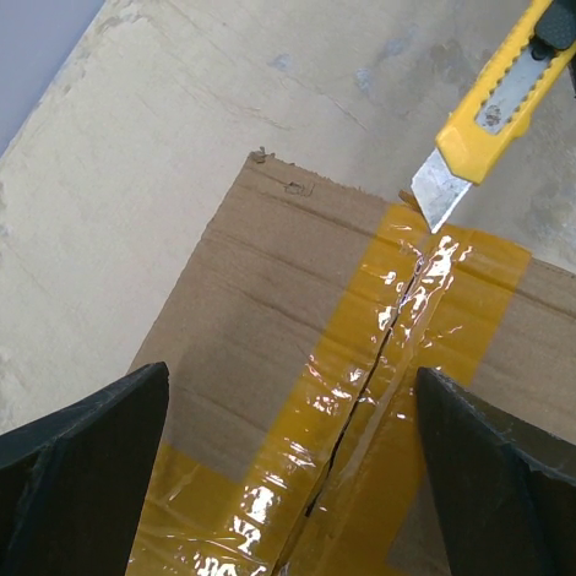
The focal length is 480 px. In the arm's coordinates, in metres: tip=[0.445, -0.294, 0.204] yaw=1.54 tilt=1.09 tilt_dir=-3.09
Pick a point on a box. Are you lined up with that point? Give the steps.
Box: pixel (313, 299)
Where the gripper would land if it went straight down: (295, 378)
Offset right in the picture ≈ 0.006 m
Offset up in the picture ≈ 0.026 m
Picture right, in the arm's axes = (cos(yaw), sin(yaw)) = (cos(1.54), sin(1.54)) = (0.031, 1.000)
Picture up, in the arm's axes = (-sin(yaw), cos(yaw)) = (-1.000, 0.031)
Move = offset right × picture right + offset up × picture up = 0.006 × (0.031, 1.000) + 0.026 × (-1.000, 0.031) = (-0.026, 0.007) m
Target = tip + move = (0.445, -0.294) + (-0.026, 0.007) = (0.419, -0.287) m
Distance to move = √((-0.026)² + 0.007²) = 0.027 m
Lined up (within 0.02 m)? 0.027 ≥ 0.02, so no
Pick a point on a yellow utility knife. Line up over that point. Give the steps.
Yellow utility knife: pixel (493, 115)
Where the gripper would land if it went straight down: (295, 378)
Offset right in the picture ≈ 0.070 m
Offset up in the picture ≈ 0.089 m
Picture right, in the arm's axes = (cos(yaw), sin(yaw)) = (cos(1.54), sin(1.54)) = (0.031, 1.000)
Picture up, in the arm's axes = (-sin(yaw), cos(yaw)) = (-1.000, 0.031)
Move = offset right × picture right + offset up × picture up = 0.070 × (0.031, 1.000) + 0.089 × (-1.000, 0.031) = (-0.087, 0.073) m
Target = tip + move = (0.445, -0.294) + (-0.087, 0.073) = (0.358, -0.221) m
Distance to move = √((-0.087)² + 0.073²) = 0.114 m
Lined up before moving (within 0.02 m)? 0.114 ≥ 0.02, so no
